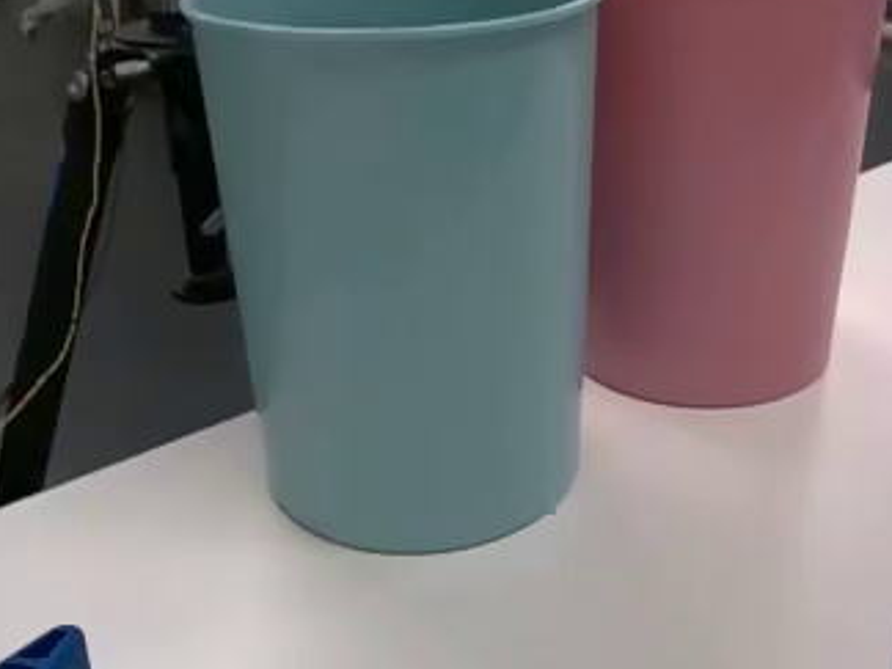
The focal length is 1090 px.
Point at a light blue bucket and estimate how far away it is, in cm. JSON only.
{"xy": [406, 260], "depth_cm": 39.5}
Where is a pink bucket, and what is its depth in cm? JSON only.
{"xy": [719, 158], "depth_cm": 49.2}
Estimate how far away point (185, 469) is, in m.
0.525
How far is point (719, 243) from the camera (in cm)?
51.4
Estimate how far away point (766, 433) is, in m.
0.542
